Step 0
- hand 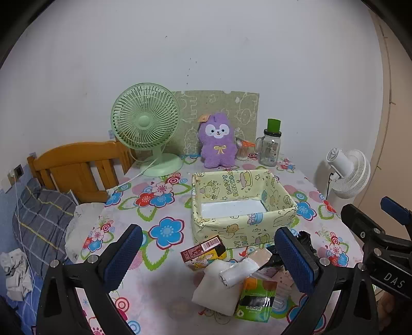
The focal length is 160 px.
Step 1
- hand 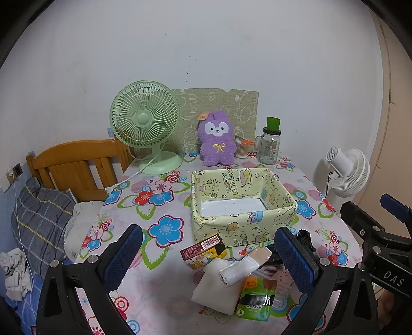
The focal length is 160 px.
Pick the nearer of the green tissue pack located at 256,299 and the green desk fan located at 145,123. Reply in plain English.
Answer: Should be the green tissue pack.
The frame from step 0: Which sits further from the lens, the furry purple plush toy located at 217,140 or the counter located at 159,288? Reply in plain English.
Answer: My answer is the furry purple plush toy.
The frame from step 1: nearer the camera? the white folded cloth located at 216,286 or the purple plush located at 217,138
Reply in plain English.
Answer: the white folded cloth
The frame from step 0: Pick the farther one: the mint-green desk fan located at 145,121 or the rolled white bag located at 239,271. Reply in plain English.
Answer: Probably the mint-green desk fan.
